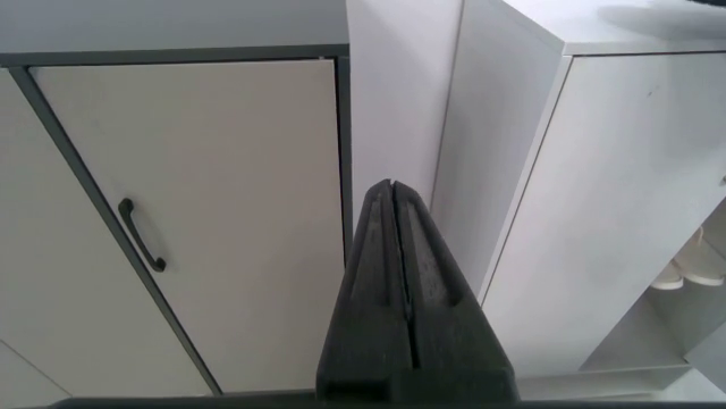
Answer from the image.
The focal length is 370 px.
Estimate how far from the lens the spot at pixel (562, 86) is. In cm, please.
30.6 cm
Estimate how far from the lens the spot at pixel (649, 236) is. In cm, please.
44.3 cm
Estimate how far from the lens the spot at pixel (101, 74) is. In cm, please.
28.4 cm
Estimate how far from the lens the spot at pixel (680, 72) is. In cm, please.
29.7 cm
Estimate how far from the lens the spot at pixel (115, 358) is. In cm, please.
58.0 cm
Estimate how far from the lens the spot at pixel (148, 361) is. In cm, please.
58.6 cm
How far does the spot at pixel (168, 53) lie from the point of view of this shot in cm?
27.4 cm
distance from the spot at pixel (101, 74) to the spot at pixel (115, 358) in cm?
47.8 cm
